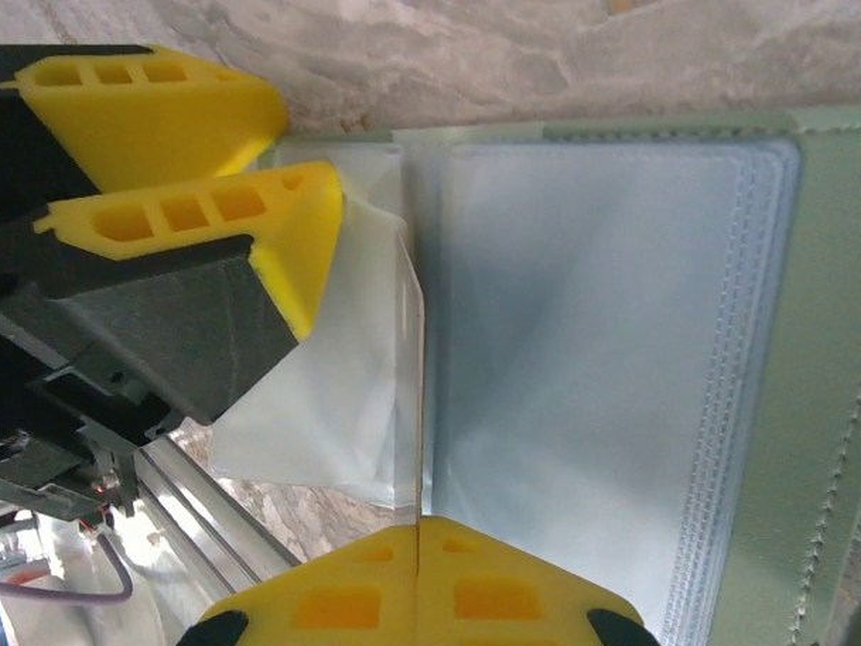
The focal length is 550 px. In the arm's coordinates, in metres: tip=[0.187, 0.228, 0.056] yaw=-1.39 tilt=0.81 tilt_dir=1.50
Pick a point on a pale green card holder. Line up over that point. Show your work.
Pale green card holder: pixel (819, 424)
Where the gripper would land: (551, 462)
Offset right in the picture ~ 0.046 m
Offset up in the picture ~ 0.022 m
Picture right, in the arm's axes = (cos(yaw), sin(yaw)) = (cos(-1.39), sin(-1.39)) = (0.180, -0.984)
Picture up, in the arm's axes = (-sin(yaw), cos(yaw)) = (0.984, 0.180)
Move = offset right * picture right + offset up * picture up = 0.046 * (0.180, -0.984) + 0.022 * (0.984, 0.180) = (0.030, -0.041) m
Target = tip + move = (0.187, 0.228) + (0.030, -0.041) = (0.217, 0.187) m
Distance to move = sqrt(0.030**2 + (-0.041)**2) = 0.051 m
Lined up before the move (within 0.02 m)? 0.051 >= 0.02, so no
